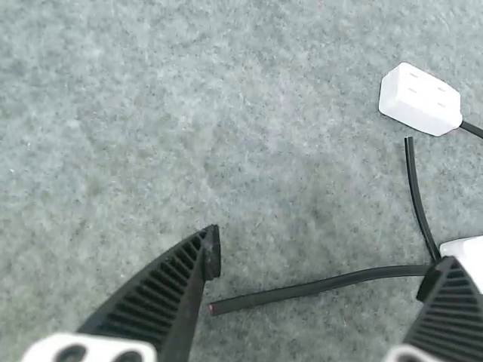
- What is the longest dimension of the white outlet?
1. 10 centimetres
2. 5 centimetres
- 2.
- Can you tell how far the white outlet is from the camera?
1. 50 centimetres
2. 21 centimetres
3. 32 centimetres
- 2.
